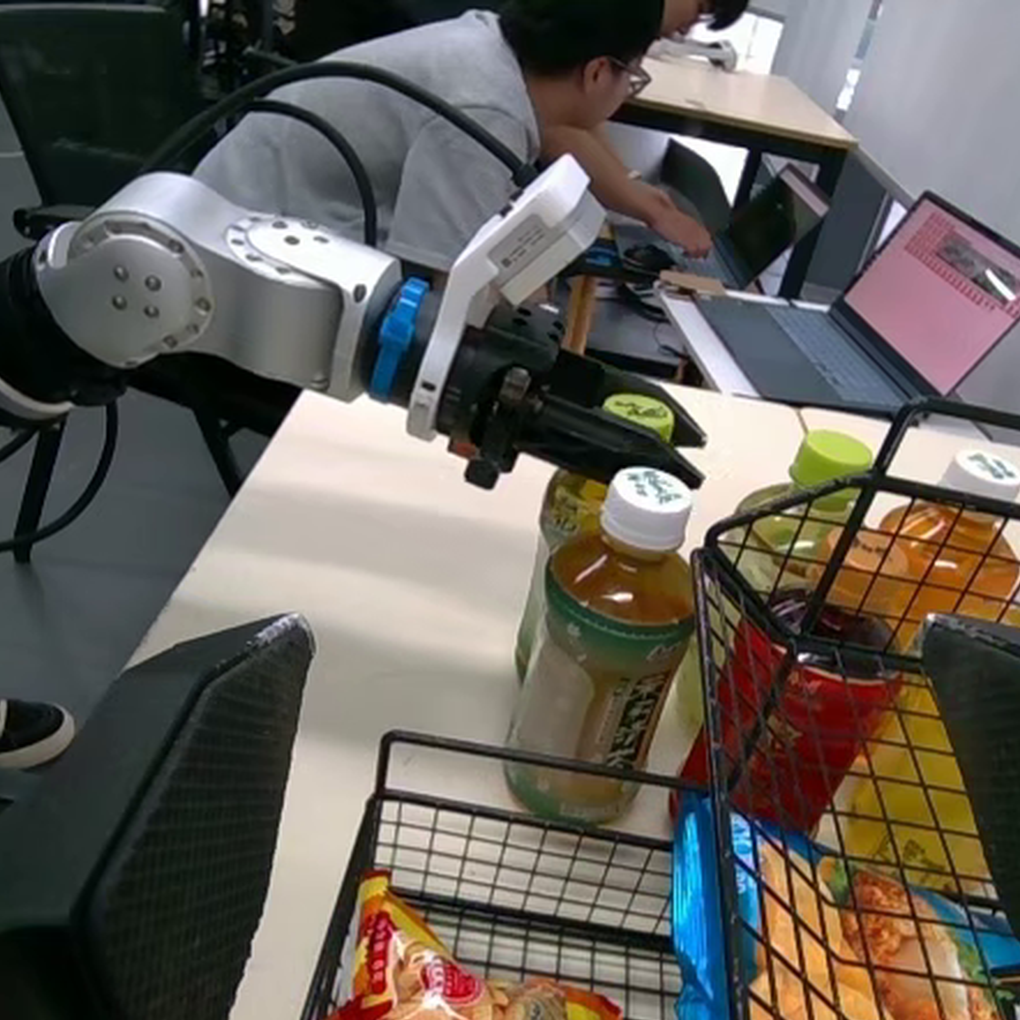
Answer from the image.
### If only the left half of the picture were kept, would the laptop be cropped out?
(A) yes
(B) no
(A)

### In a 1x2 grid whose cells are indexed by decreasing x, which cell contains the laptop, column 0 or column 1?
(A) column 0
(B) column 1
(A)

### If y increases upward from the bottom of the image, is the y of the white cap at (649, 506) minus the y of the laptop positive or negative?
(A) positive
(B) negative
(B)

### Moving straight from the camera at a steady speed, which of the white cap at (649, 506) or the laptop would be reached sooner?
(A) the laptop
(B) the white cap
(B)

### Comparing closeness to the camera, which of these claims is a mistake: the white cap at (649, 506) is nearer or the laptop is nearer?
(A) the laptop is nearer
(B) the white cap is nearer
(A)

